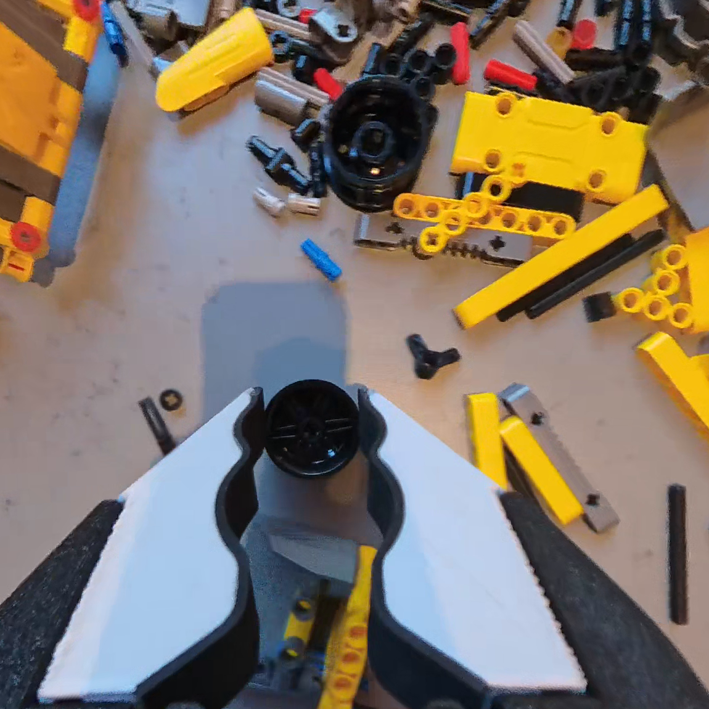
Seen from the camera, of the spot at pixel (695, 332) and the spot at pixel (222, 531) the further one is the spot at pixel (695, 332).
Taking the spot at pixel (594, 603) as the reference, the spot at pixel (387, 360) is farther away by 100 mm.
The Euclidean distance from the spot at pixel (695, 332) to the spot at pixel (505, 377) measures 59 mm.
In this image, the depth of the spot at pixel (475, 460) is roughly 165 mm.
